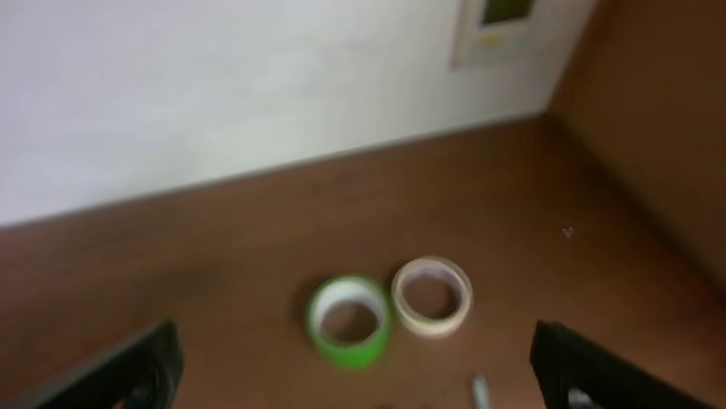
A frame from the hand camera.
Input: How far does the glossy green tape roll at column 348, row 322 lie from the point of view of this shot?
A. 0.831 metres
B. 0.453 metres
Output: B. 0.453 metres
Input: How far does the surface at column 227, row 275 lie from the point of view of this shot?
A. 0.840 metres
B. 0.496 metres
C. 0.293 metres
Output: B. 0.496 metres
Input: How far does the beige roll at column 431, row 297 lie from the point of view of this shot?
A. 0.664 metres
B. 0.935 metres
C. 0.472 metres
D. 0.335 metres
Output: C. 0.472 metres
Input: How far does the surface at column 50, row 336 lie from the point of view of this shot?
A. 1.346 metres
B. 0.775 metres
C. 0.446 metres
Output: C. 0.446 metres
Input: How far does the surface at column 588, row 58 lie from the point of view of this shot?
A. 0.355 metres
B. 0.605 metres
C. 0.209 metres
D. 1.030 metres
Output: B. 0.605 metres
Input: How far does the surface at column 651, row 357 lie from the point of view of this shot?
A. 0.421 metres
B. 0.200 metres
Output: A. 0.421 metres
